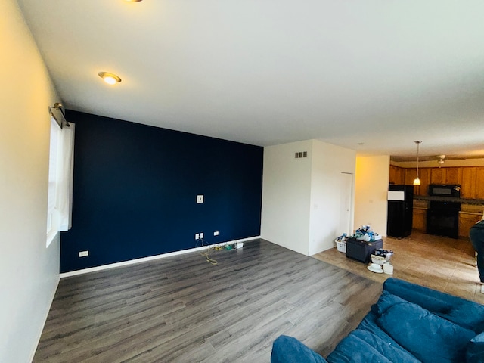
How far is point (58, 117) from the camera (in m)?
2.387
